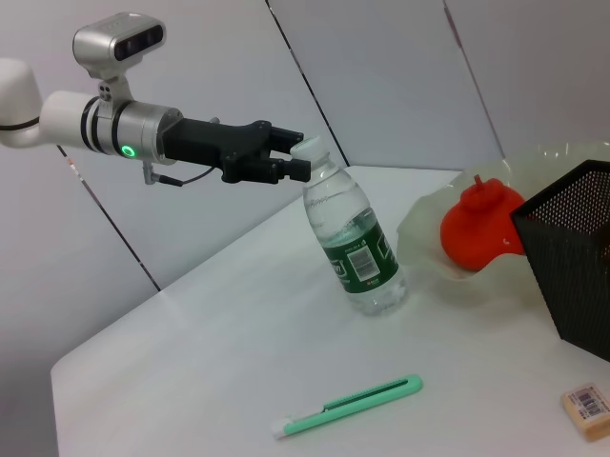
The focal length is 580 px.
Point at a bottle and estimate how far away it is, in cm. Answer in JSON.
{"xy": [341, 218], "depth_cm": 52.6}
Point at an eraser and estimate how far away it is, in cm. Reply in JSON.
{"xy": [585, 405], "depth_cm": 35.0}
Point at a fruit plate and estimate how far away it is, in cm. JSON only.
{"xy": [528, 171], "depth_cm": 59.8}
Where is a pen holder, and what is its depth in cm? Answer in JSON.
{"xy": [575, 254], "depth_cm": 34.5}
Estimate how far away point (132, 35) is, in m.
0.47
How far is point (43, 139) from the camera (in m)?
0.54
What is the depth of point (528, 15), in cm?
55.5
